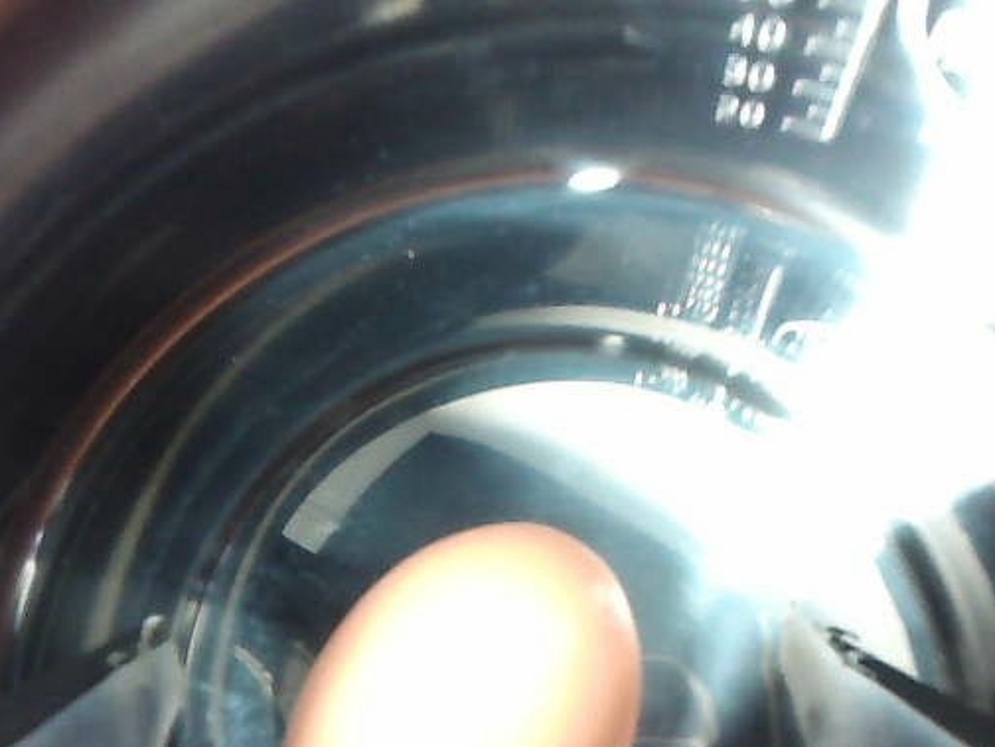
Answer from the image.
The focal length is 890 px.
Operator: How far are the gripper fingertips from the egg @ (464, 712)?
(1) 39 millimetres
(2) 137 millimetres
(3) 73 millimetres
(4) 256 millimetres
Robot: (1)
